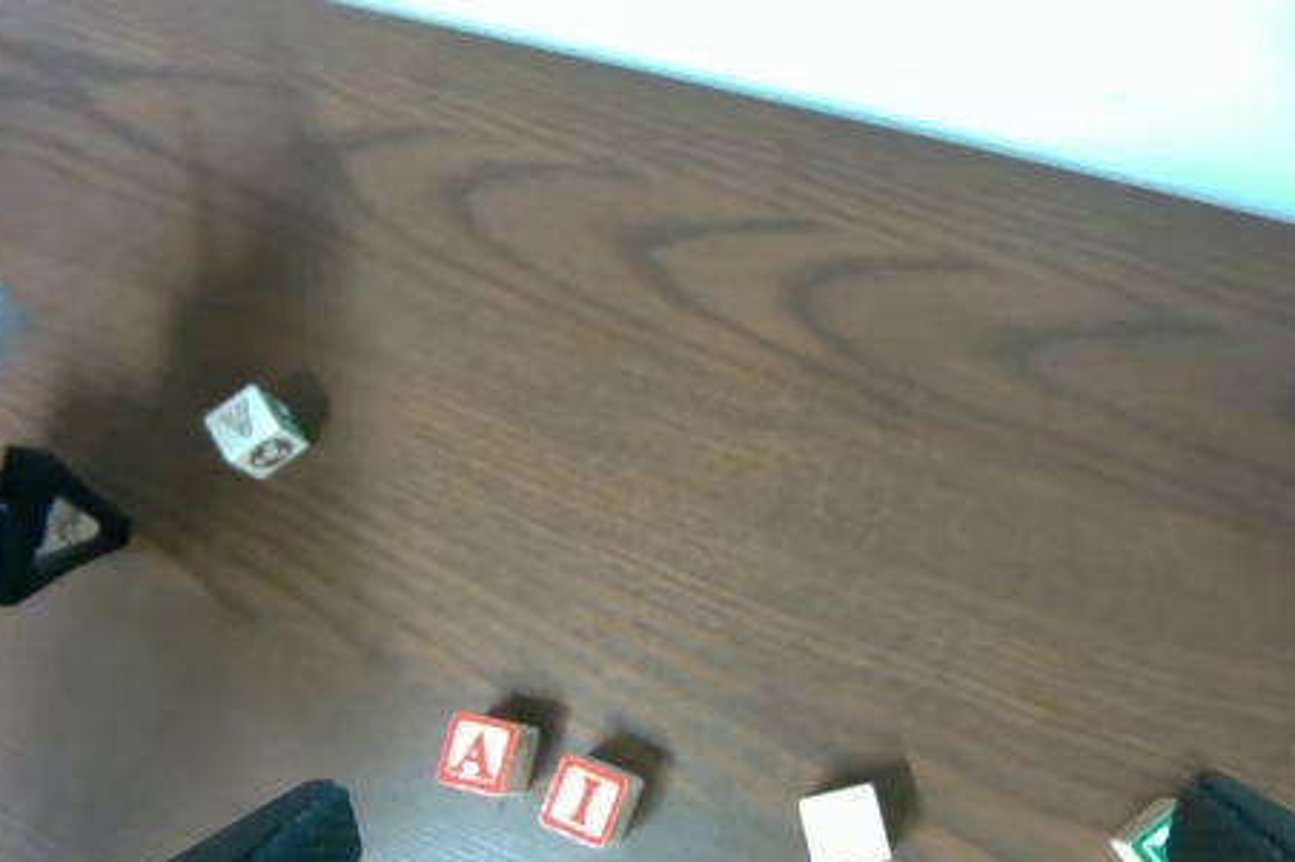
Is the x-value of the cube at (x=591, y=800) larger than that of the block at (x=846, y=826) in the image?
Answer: No
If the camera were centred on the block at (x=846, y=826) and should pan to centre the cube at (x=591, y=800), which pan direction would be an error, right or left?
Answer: Right
